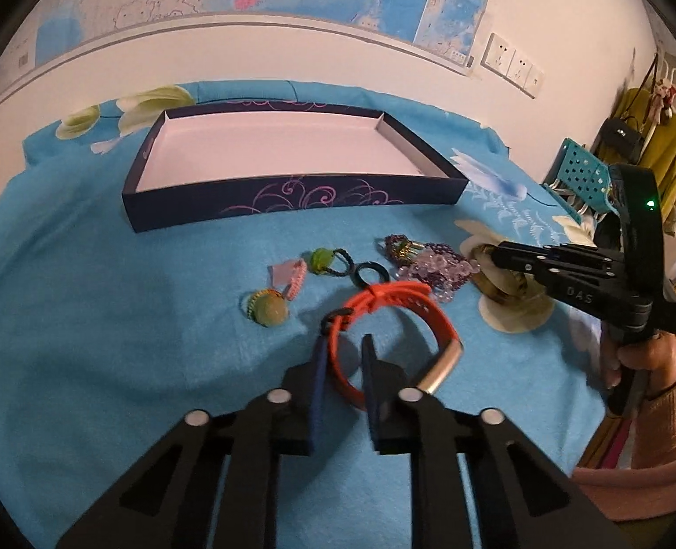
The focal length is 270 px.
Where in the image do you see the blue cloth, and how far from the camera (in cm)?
[119,322], 10.7 cm

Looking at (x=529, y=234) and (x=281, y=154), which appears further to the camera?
(x=529, y=234)

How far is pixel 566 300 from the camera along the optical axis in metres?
0.13

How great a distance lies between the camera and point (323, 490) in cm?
8.5

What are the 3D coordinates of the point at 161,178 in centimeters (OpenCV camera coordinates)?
(-14.8, -8.0, 18.2)

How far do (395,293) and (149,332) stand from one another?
5.06 inches

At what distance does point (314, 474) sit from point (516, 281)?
8.26 inches

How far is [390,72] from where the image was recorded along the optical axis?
14.19 inches

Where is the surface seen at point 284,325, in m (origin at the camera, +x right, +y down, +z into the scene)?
(-0.027, 0.026, 0.133)

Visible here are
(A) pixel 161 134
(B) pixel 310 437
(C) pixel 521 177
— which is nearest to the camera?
(B) pixel 310 437

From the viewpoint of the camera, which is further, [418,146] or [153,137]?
[418,146]

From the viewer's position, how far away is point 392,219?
0.694ft

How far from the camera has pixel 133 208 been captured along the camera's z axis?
132 millimetres

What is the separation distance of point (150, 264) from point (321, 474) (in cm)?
14.5

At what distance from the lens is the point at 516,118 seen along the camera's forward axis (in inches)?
19.98

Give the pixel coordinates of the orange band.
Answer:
(396, 309)

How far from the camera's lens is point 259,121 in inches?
10.91

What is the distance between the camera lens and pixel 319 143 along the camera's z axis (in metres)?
0.27

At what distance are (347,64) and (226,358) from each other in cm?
43.5
